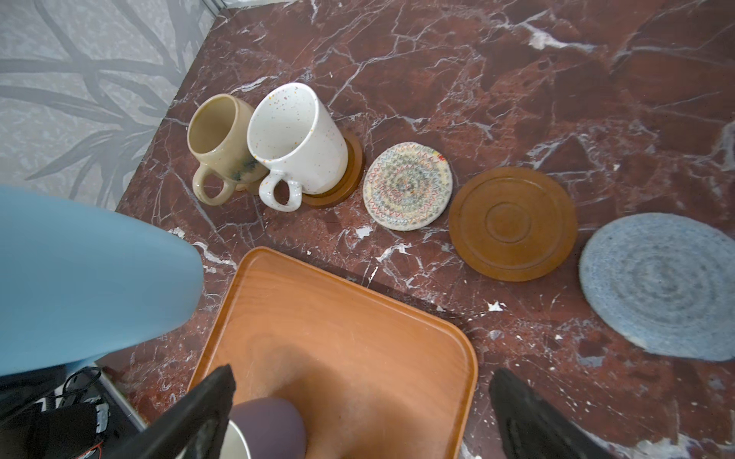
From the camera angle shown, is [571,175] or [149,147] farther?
[149,147]

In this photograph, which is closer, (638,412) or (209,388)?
(209,388)

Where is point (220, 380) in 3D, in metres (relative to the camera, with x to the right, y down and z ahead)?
(-0.045, 0.046, 0.086)

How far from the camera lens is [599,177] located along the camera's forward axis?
0.802ft

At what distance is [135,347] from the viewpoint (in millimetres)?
408

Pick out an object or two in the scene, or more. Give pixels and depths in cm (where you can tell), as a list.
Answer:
- speckled mug [298,142]
- blue mug [91,278]: 12.5 cm
- wooden coaster [513,225]: 25.4 cm
- rope coaster [408,186]
- tabletop [517,59]: 30.6 cm
- tray [338,318]: 29.7 cm

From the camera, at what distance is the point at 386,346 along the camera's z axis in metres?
0.269

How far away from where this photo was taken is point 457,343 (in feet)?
0.806

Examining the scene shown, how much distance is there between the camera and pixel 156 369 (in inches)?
14.93

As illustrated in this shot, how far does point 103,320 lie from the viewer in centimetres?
13.3

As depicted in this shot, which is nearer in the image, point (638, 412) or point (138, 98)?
point (638, 412)

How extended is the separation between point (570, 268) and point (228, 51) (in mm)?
680

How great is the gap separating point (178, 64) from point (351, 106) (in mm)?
527

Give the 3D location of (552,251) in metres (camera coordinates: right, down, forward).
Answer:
(0.175, 0.017, 0.233)

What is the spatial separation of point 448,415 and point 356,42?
480mm

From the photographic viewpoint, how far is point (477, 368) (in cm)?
22.5

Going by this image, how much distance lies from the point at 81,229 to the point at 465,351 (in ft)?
0.922

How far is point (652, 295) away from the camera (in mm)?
204
